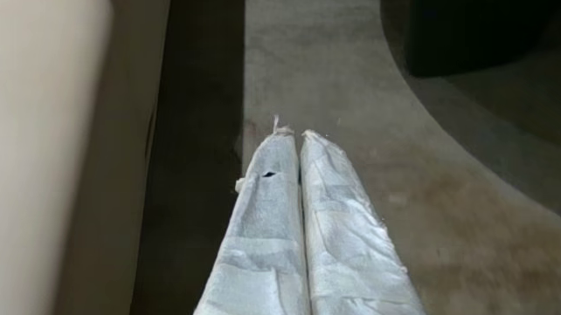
| point (196, 196) compared to point (89, 58), nearer | Point (89, 58) |
| true distance point (496, 226) to point (208, 191) | 434 millimetres |
| farther object (point (133, 162) | point (10, 169)) | Point (133, 162) |
| d(point (10, 169), point (232, 14)) | 849 millimetres |
| point (232, 14) distance to camera | 1148 millimetres |
| point (133, 162) → point (89, 58) length | 165 millimetres |
